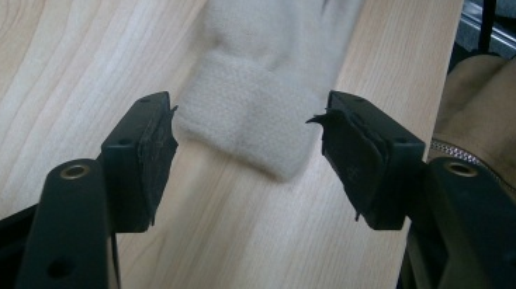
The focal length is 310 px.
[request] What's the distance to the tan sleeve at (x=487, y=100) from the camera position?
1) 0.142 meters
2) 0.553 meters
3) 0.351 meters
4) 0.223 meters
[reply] 4
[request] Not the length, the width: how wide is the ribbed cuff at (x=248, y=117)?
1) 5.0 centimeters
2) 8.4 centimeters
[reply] 1
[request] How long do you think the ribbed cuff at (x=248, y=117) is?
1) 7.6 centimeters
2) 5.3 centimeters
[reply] 1
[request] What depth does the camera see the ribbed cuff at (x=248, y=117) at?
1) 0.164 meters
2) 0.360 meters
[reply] 1
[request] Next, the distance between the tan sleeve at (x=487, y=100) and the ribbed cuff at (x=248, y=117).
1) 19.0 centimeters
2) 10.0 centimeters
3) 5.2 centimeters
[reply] 1
